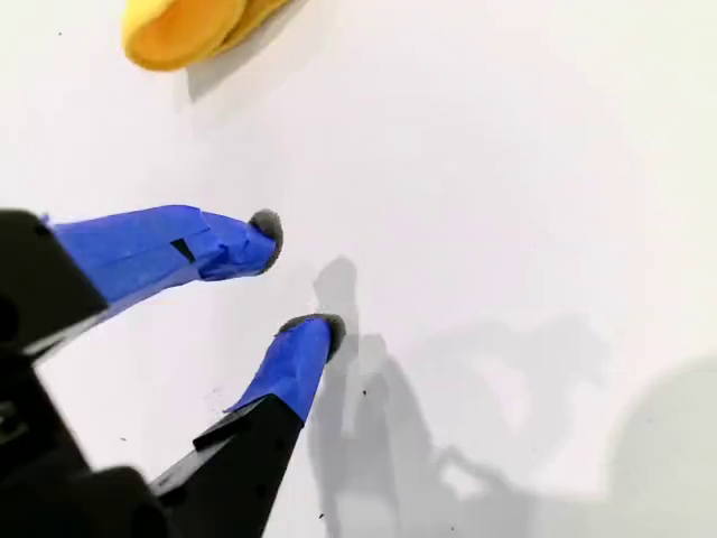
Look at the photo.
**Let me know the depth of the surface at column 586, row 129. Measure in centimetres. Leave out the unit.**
13.1

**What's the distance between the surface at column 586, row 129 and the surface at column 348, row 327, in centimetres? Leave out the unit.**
9.2

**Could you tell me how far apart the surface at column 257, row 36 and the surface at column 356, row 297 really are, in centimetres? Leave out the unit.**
10.7

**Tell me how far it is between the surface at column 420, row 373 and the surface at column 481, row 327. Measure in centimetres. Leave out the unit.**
2.5

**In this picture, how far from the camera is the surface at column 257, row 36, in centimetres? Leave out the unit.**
19.1

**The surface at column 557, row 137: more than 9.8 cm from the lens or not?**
yes

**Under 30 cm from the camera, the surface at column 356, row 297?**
yes

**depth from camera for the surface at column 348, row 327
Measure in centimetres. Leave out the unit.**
16.9

